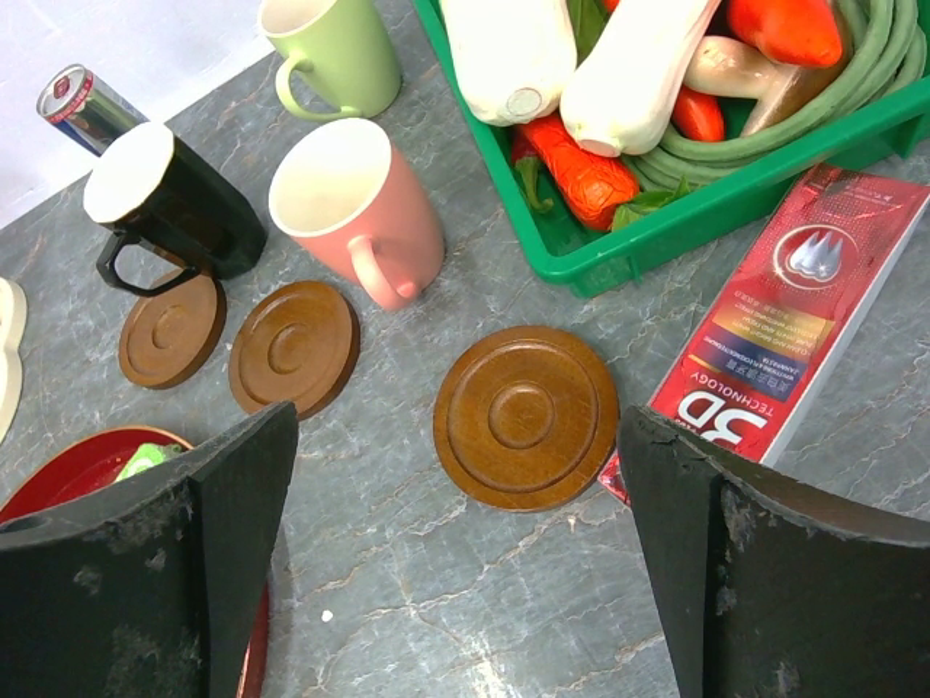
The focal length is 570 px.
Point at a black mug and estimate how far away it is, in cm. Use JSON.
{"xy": [153, 192], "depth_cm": 37.7}
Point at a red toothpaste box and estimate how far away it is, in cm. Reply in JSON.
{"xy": [744, 381], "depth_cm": 25.9}
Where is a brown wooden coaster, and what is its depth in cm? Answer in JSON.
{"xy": [528, 407], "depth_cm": 32.9}
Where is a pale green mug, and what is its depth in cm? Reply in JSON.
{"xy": [334, 42], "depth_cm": 41.5}
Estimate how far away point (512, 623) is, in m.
0.296
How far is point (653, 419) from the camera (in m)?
0.128
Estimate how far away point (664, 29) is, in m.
0.295
